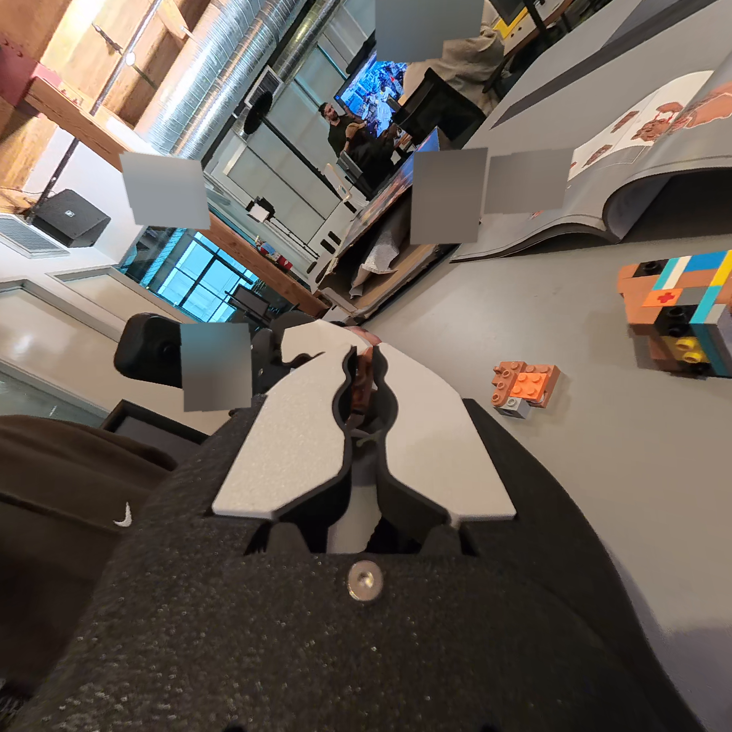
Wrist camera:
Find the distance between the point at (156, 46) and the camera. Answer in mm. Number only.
3493
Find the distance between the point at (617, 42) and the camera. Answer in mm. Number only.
362
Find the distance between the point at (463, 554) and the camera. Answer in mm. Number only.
61
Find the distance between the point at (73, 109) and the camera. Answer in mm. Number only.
2155
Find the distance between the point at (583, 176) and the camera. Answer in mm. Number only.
225
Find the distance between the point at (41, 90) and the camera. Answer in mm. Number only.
2087
